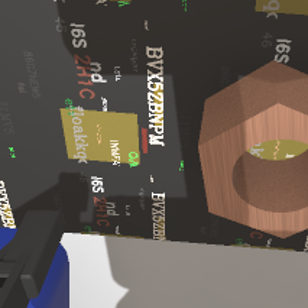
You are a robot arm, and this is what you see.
Query: Which is the more faraway one, the nut near [284, 183] or point [239, 234]?
Result: point [239, 234]
Query: Length of the straight line joining the nut near [284, 183] and point [139, 67] (centimeters)?
Result: 5.1 centimetres
Query: what is distance of point [81, 107] to the camera
(in centimeters)
Result: 12.8 centimetres
Query: what is distance between point [79, 60] and point [81, 107]
(in centimeters)
Result: 1.6 centimetres
Query: How far away does point [228, 84] sit from the point where this was shot (centimeters)?
Result: 11.4 centimetres
Query: Determine the distance from point [228, 84] to point [239, 234]. (in centimeters)
Result: 6.0 centimetres
